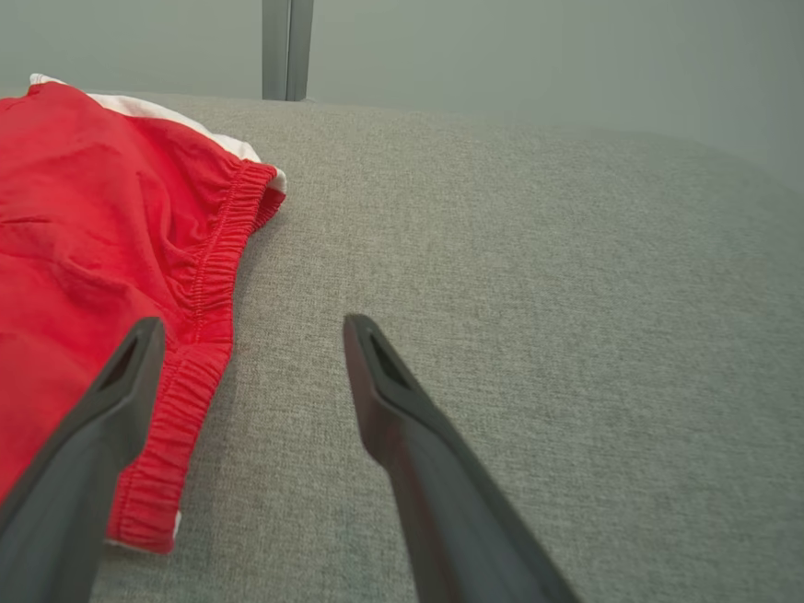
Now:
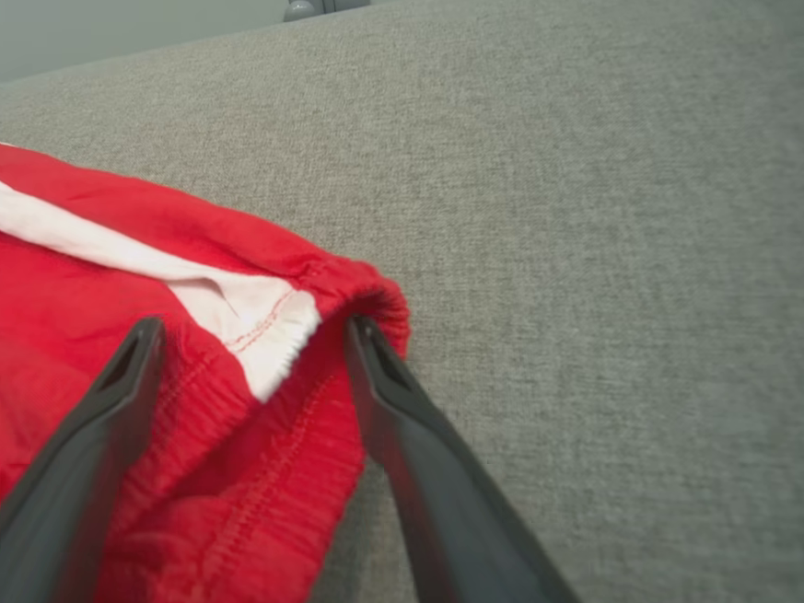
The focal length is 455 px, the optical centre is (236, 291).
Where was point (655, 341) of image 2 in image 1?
[470, 240]
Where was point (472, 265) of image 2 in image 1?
[393, 207]
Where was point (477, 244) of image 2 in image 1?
[395, 200]
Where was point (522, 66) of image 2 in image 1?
[419, 140]
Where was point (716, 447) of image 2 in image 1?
[492, 273]
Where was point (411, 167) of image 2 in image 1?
[363, 168]
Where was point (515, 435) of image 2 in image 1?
[410, 263]
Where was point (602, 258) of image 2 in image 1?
[450, 212]
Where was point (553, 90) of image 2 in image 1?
[433, 151]
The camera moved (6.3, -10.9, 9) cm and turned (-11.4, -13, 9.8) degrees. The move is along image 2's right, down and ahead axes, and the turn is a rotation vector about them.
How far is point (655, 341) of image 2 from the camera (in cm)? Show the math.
In image 1: (470, 240)
Lens distortion: too large to triangulate
Depth ≈ 10.7 cm
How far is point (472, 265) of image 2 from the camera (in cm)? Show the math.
In image 1: (393, 207)
Lens distortion: small
Without the rotation = (393, 207) rotated by (11.4, 13, -9.8) degrees = (508, 51)
Disparity in y = 51 − 265 = -214 px
Pixels from centre = 51 − 291 = -240 px
Depth = (focal length × move down − pixels from centre × move ahead) / disparity = (455 × (-10.9) − (-240) × 9) / (-214) = (-4959.5 − (-2160)) / (-214) = -2799.5 / (-214) = 13.1 cm
